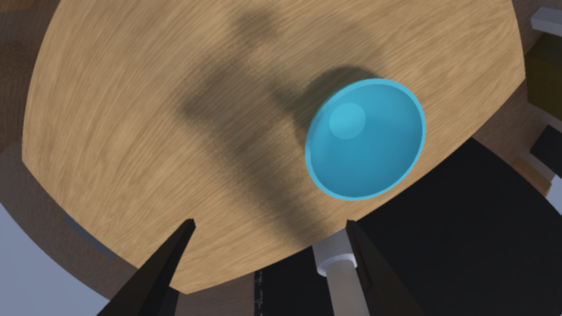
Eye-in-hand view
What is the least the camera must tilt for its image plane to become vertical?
roughly 60 deg
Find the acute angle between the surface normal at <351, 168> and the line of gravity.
roughly 61 deg
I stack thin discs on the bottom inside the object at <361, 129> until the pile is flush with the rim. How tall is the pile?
roughly 7 cm
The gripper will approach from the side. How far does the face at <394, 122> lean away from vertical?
roughly 30 deg
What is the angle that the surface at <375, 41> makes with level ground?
roughly 0 deg
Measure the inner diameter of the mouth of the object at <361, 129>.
roughly 12 cm
